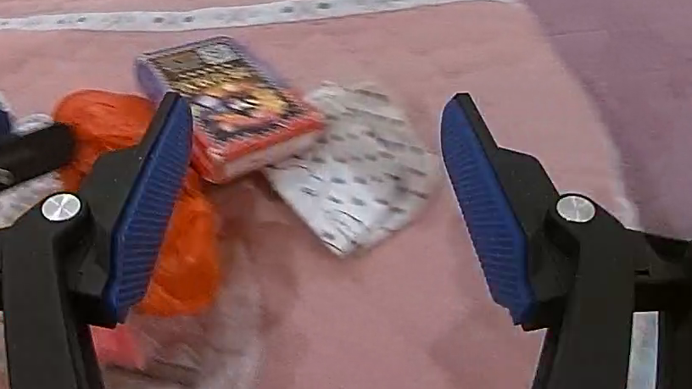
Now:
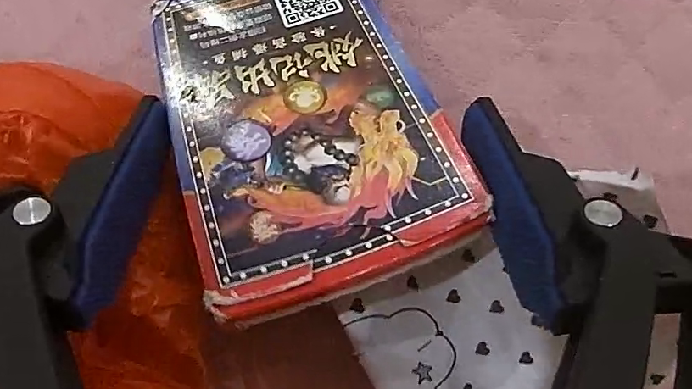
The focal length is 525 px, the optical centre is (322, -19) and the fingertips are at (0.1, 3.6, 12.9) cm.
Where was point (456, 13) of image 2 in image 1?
[306, 38]
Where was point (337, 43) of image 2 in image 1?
[235, 69]
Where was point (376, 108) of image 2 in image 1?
[261, 88]
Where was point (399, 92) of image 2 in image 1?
[269, 83]
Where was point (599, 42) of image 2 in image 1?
[382, 38]
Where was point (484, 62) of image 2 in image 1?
[322, 57]
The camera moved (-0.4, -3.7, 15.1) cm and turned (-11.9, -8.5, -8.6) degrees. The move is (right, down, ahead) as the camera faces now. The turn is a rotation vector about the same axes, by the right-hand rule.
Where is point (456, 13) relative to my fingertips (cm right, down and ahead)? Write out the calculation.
Same point in image 1: (306, 38)
Lens distortion: small
Without the rotation = (306, 38) rotated by (11.9, 8.5, 8.6) degrees = (384, -68)
Shift in y = -68 - 13 = -81 px
Pixels from centre = -68 - (-19) = -49 px
Depth = (focal length × move down - pixels from centre × move ahead) / shift = (525 × (-3.7) - (-49) × 15.1) / (-81) = (-1942.5 - (-739.9)) / (-81) = -1202.6 / (-81) = 14.8 cm
Right of the camera ≈ 3.9 cm
Down from the camera ≈ 1.0 cm
Offset = (right, down, depth) - fingertips = (3.9, 1.0, 14.8) - (0.1, 3.6, 12.9) = (3.8, -2.6, 1.9) cm
Would closing now pinch that exact spot? no
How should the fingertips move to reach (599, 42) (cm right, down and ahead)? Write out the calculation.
Same point in image 1: (382, 38)
Lens distortion: too large to triangulate
Estimated depth ≈ 13.4 cm
Right of the camera ≈ 7.9 cm
Down from the camera ≈ 1.8 cm
Offset = (right, down, depth) - fingertips = (7.9, 1.8, 13.4) - (0.1, 3.6, 12.9) = (7.8, -1.8, 0.5) cm
Would closing now pinch that exact spot? no
